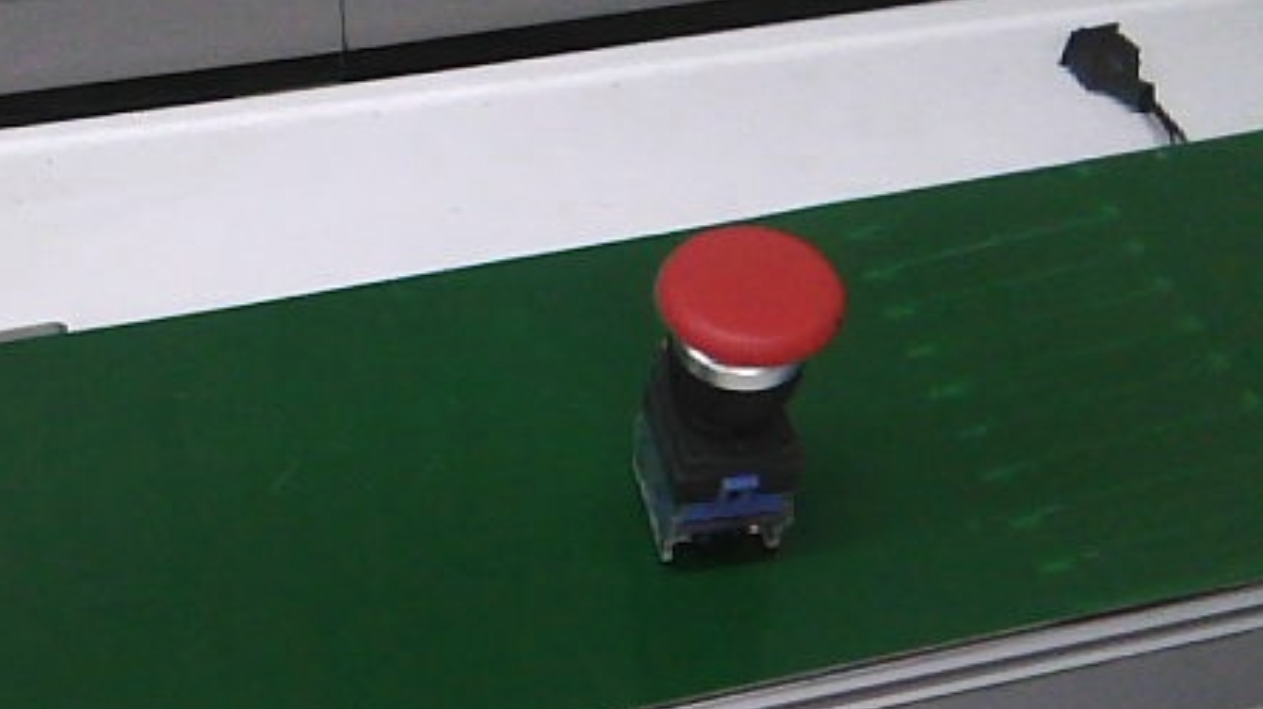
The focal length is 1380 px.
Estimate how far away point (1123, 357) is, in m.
0.37
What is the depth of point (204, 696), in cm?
31.6
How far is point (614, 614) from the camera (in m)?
0.33
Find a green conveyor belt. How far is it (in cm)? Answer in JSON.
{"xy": [227, 552], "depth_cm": 34.0}
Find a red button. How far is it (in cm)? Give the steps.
Pixel: (747, 295)
Edge pixels: (656, 296), (843, 296)
Size in pixels = 843 - 656 = 187 px
Actual size ≈ 3.6 cm
Depth = focal length · actual size / size in pixels = 1380 · 3.6 / 187 = 26.6 cm
